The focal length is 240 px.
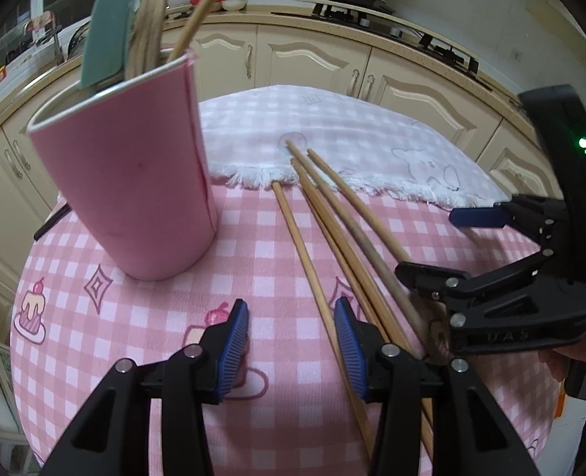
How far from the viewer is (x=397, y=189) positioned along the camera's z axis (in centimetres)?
18.9

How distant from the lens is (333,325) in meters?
0.12

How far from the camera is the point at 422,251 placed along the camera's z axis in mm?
161

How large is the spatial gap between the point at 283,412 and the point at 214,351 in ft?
0.17

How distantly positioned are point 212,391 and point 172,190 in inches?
3.16

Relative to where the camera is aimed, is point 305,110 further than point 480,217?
Yes

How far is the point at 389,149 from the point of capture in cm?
22.5

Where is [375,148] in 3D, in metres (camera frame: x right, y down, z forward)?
(0.084, -0.091, 0.222)

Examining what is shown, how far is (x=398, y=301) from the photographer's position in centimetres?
13.5

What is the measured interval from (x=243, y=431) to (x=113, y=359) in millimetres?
82

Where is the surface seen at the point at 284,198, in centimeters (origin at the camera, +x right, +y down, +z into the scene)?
(-0.6, -2.8, 16.9)

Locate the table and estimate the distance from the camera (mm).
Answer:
(131, 315), 112 mm

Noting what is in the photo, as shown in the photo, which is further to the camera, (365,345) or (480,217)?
(480,217)

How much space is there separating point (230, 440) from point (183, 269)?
3.91 inches

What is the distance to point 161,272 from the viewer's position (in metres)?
0.12

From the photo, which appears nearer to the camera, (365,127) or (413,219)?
(413,219)

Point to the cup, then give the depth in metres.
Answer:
(131, 186), 0.074 metres

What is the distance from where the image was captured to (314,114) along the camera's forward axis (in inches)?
9.69

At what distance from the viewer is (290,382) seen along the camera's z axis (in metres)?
0.11
